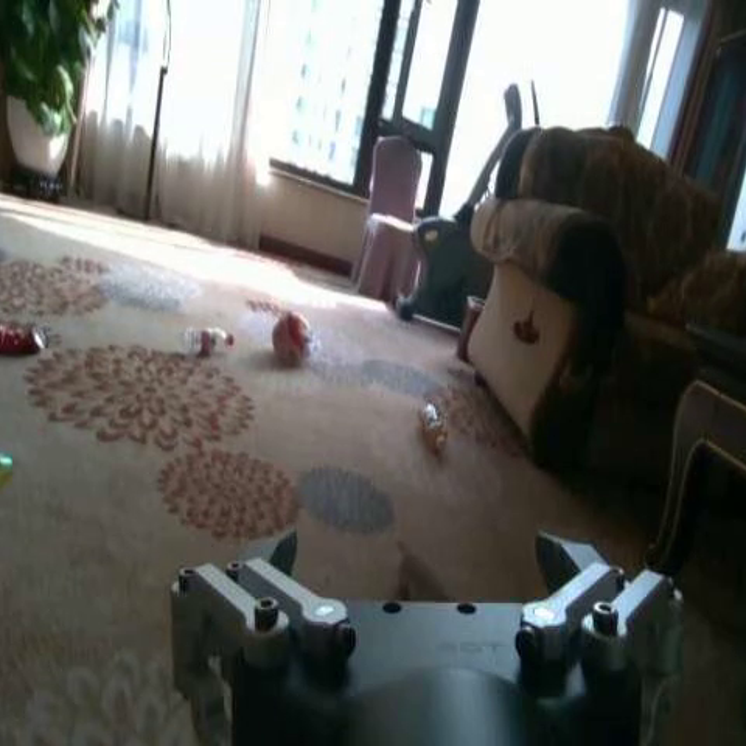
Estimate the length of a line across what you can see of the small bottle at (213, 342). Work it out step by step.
Actual span: about 17.6 cm
Edge pixels: (184, 342), (233, 342)
Span in pixels = 233 - 184 = 49 px
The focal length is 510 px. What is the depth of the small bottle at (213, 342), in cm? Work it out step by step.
Depth = focal length * actual span / span in pixels = 510 * 17.6 / 49 = 183.2 cm
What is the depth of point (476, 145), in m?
4.158
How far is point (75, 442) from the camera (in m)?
1.087
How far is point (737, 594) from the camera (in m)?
1.393
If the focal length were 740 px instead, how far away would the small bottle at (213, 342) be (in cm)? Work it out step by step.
Depth = focal length * actual span / span in pixels = 740 * 17.6 / 49 = 265.8 cm
